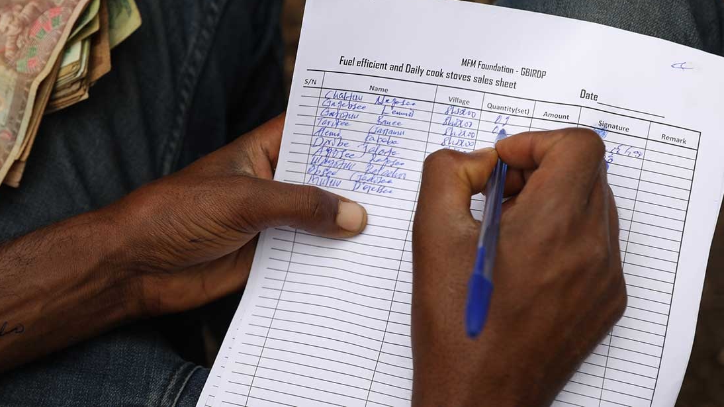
1. From the camera, how far is the currency note at (2, 66) in centimetres?
51.4
2. Which is farther out, the blue ballpoint pen at (486, 249) or the sales record form at (466, 108)?
sales record form
